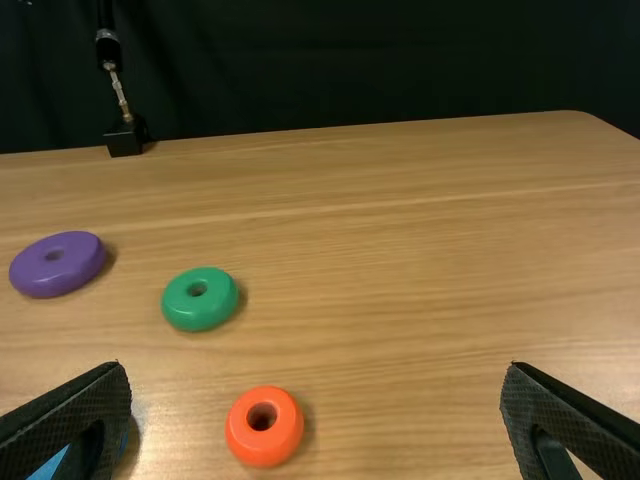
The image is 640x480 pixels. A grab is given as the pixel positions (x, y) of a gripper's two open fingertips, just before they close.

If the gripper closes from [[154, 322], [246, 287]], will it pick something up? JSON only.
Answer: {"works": true}

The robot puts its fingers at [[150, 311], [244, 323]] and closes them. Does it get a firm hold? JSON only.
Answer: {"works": true}

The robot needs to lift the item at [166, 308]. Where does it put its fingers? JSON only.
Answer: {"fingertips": [[151, 322], [250, 288]]}

